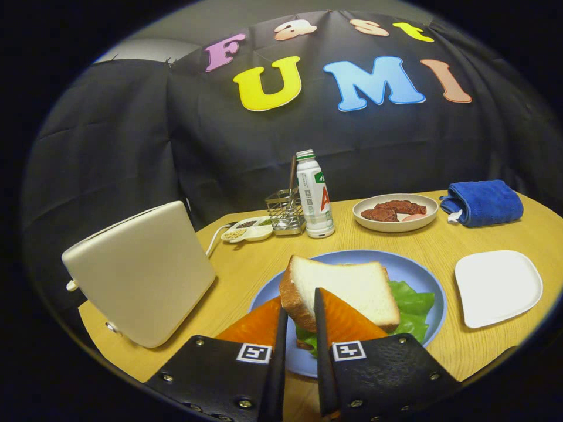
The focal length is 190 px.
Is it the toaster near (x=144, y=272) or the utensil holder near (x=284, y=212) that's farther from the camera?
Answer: the utensil holder
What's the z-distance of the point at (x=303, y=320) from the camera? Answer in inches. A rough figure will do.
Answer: 5 inches
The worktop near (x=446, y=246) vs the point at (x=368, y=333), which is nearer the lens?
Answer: the point at (x=368, y=333)
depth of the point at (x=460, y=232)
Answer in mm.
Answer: 241 millimeters
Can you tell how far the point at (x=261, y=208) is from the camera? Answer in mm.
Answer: 881 millimeters
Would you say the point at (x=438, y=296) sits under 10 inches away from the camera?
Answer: yep
